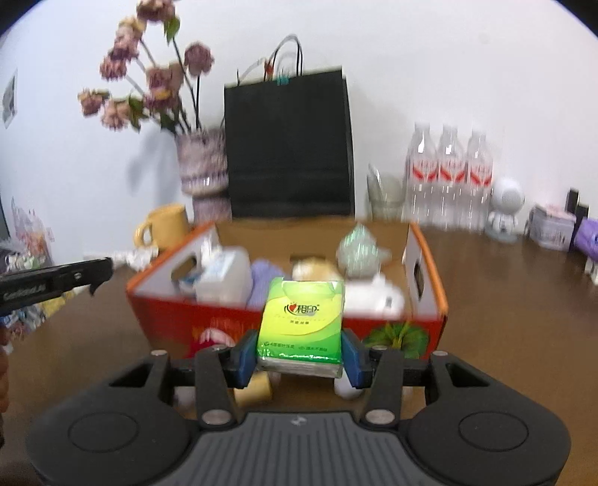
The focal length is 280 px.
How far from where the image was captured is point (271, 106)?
0.471 metres

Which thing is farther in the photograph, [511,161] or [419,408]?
[511,161]

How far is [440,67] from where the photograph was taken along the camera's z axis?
417 mm

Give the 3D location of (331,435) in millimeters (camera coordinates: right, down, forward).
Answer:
(6, 34, 50)

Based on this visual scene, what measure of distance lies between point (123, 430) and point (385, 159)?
0.627m

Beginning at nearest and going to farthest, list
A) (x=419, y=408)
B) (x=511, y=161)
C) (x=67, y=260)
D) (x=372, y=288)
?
(x=419, y=408)
(x=372, y=288)
(x=511, y=161)
(x=67, y=260)

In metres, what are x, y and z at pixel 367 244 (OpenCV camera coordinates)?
(0.092, -0.034, 0.374)

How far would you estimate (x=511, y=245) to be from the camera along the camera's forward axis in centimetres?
46.3

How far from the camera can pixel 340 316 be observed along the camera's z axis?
0.482ft

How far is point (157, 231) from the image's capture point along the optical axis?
0.542 meters

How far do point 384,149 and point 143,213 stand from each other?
0.764 metres

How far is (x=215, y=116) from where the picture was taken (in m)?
0.605

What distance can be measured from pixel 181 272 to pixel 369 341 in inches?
11.07

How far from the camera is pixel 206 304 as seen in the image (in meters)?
0.243

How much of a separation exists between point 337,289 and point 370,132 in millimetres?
504

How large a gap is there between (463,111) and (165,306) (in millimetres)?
645

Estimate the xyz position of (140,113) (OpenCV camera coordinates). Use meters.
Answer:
(-0.354, -0.345, 0.471)

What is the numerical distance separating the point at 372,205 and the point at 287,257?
23.0 centimetres

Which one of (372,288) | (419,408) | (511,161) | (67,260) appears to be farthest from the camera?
(67,260)

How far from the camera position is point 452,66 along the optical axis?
1.334 feet

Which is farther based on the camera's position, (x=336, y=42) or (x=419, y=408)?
(x=336, y=42)

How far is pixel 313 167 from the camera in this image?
1.637 ft

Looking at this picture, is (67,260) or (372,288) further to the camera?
(67,260)
